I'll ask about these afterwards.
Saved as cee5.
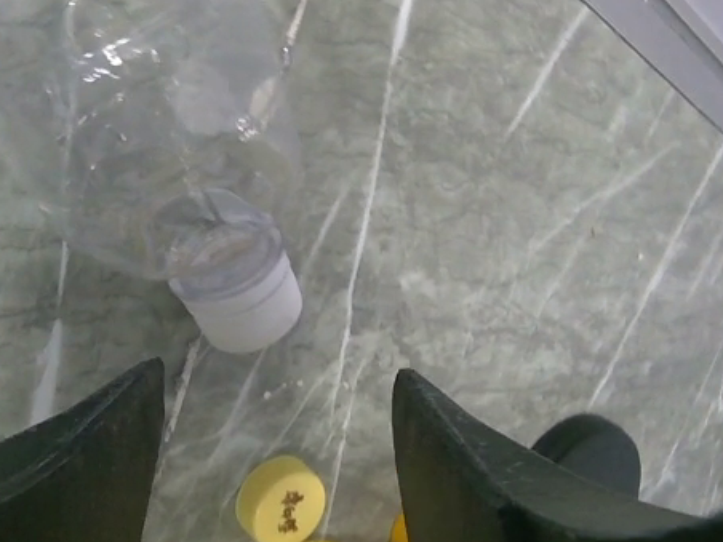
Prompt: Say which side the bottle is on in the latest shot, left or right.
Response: Left

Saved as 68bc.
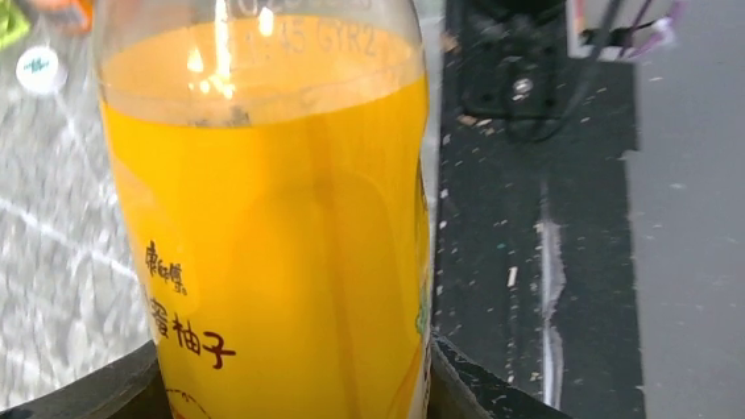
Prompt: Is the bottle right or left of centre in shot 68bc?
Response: Left

